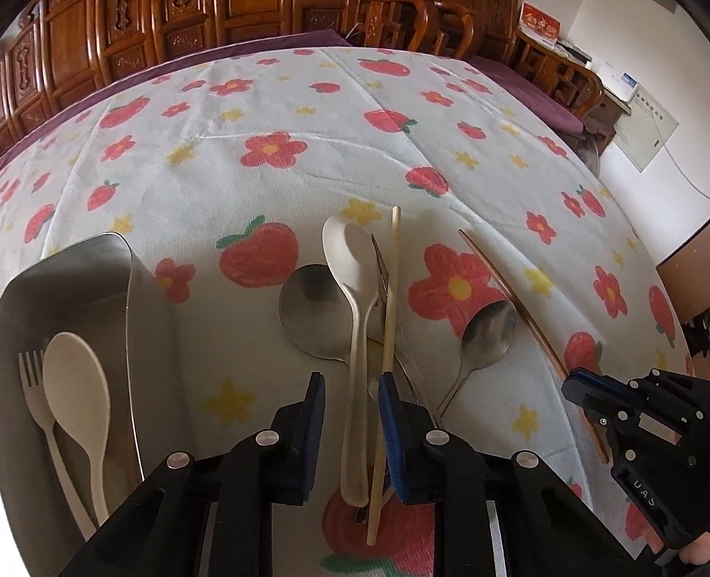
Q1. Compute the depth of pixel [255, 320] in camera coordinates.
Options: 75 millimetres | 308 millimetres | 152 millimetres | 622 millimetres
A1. 152 millimetres

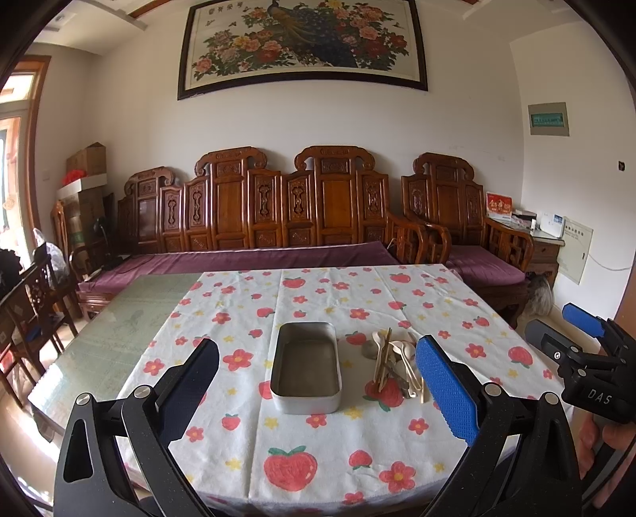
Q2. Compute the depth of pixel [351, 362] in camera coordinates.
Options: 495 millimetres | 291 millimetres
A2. 495 millimetres

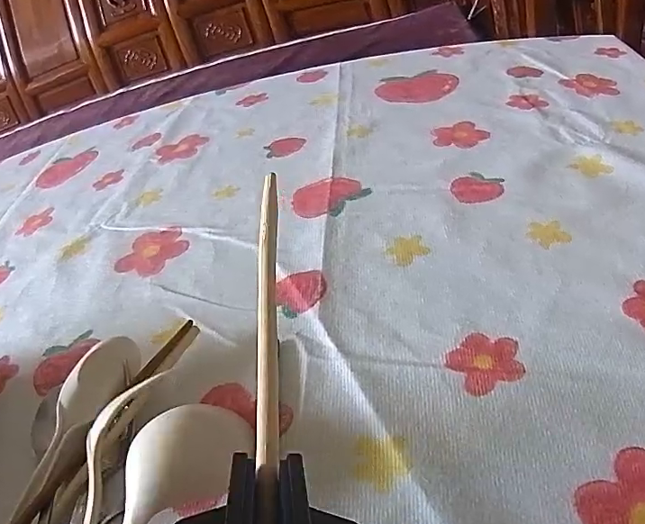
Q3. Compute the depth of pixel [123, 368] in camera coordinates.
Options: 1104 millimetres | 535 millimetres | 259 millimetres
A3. 259 millimetres

